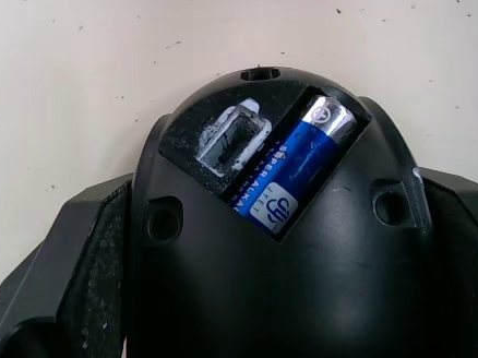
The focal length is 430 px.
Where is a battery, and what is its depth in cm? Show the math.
Position in the image: (270, 197)
Edge pixels: (253, 222), (339, 102)
Apparent span = √((339 − 253)² + (222 − 102)²) = 148 px
Actual span ≈ 2.9 cm
Depth = focal length × actual span / apparent span = 430 × 2.9 / 148 = 8.4 cm
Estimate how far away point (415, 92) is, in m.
0.108
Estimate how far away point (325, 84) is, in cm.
8.7
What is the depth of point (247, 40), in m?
0.115
